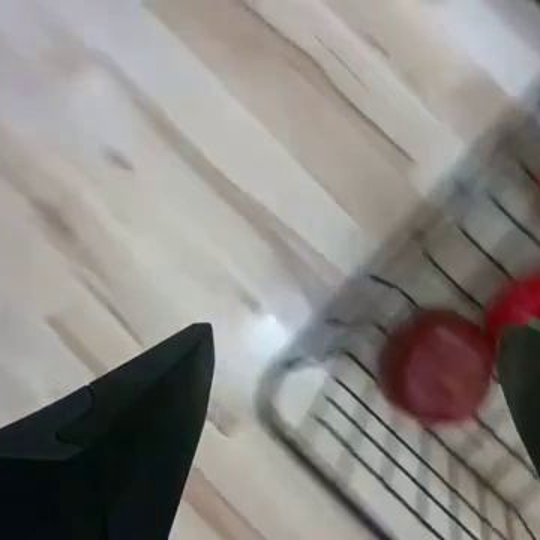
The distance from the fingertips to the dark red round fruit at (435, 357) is 16.7 cm.
